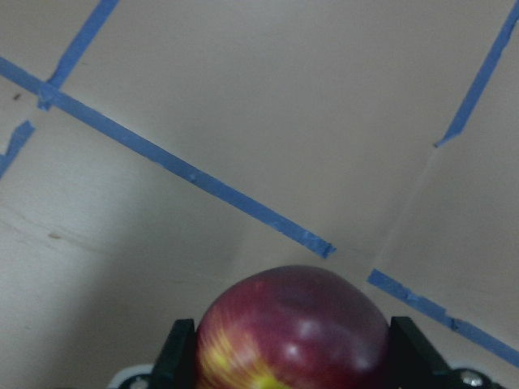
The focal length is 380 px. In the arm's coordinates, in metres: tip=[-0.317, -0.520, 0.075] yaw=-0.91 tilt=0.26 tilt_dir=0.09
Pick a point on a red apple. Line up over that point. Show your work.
Red apple: pixel (293, 327)
Going straight down, the gripper lands at: (290, 330)
Error right in the image: about -0.004 m
Error up in the image: about 0.007 m
Image right, in the arm's axes = (cos(yaw), sin(yaw)) = (cos(-0.91), sin(-0.91)) = (0.614, -0.790)
Image up, in the arm's axes = (-sin(yaw), cos(yaw)) = (0.790, 0.614)
Move = error right * image right + error up * image up = -0.004 * (0.614, -0.790) + 0.007 * (0.790, 0.614) = (0.003, 0.007) m
Goal = tip + move = (-0.317, -0.520) + (0.003, 0.007) = (-0.314, -0.513) m
Distance to move = sqrt(0.003^2 + 0.007^2) = 0.008 m
Lined up before moving (within 0.02 m)? 0.008 < 0.02, so yes
